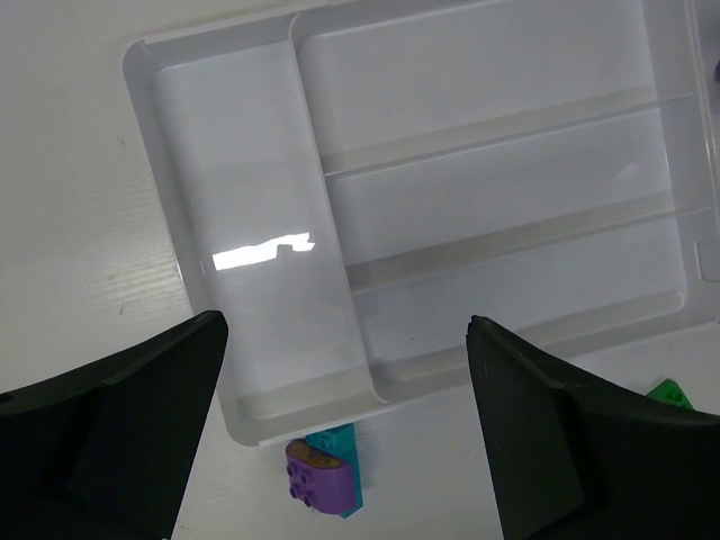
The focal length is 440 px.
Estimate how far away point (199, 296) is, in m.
0.304
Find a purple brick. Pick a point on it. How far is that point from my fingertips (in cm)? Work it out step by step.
Where the fingertips would meet: pixel (342, 323), depth ≈ 14.9 cm
Purple brick: pixel (321, 478), depth ≈ 29.0 cm
Ahead = object depth − fingertip depth = 29.0 − 14.9 = 14.1 cm
Right of the fingertips ≈ -2.0 cm
Down from the fingertips ≈ 11.8 cm
Distance = √(ahead² + right² + down²) = √(14.1² + (-2.0)² + 11.8²) = 18.5 cm
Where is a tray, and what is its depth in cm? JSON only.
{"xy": [386, 171], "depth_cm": 32.1}
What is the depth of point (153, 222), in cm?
31.4
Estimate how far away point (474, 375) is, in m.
0.142
